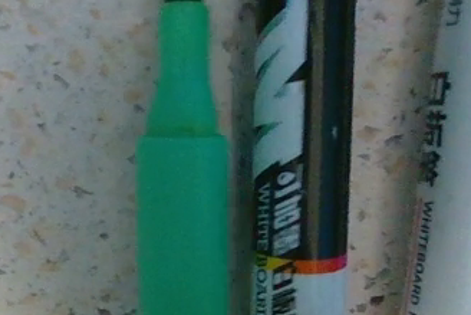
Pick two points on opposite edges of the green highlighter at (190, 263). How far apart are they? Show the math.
True span: about 1.5 cm
Endpoints: (137, 263), (229, 263)
Span in pixels = 229 - 137 = 92 px
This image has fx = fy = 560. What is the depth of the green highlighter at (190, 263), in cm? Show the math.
Distance = focal length * true span / span in pixels = 560 * 1.5 / 92 = 9.1 cm
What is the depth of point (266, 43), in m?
0.085
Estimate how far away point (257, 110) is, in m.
0.089
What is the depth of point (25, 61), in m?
0.091
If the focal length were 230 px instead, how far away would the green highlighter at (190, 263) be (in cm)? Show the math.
Distance = focal length * true span / span in pixels = 230 * 1.5 / 92 = 3.8 cm
